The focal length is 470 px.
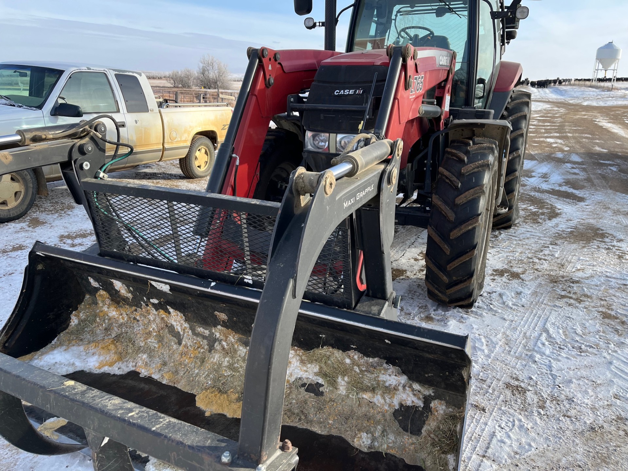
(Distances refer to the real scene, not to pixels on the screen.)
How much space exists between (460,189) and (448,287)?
0.73 m

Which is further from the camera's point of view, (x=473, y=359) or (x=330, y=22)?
(x=330, y=22)

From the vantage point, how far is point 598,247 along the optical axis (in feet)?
16.8

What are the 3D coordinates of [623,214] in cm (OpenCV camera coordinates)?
(422, -28, 636)

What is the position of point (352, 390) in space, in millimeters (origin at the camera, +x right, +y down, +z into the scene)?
(194, 782, 2352)

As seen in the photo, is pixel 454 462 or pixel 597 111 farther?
pixel 597 111

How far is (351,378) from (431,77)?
2.42 meters

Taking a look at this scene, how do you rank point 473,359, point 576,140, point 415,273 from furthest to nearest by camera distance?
point 576,140 → point 415,273 → point 473,359

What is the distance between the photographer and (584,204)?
6855 mm

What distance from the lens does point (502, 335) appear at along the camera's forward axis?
3385mm

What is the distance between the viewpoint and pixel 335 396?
7.80 feet

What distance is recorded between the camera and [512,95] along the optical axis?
586 cm

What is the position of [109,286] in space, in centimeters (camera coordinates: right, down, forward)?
(-130, 32, 296)

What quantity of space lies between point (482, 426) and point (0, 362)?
2.32 m

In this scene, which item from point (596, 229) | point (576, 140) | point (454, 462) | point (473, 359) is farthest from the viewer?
point (576, 140)

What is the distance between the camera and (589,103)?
3122cm

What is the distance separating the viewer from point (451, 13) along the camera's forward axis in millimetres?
4191

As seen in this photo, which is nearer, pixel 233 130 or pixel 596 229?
pixel 233 130

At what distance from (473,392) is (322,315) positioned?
1.17 m

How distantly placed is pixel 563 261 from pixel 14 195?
6517mm

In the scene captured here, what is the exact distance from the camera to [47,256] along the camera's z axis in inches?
115

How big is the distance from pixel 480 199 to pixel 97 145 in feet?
8.64

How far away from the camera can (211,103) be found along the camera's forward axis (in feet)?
29.1
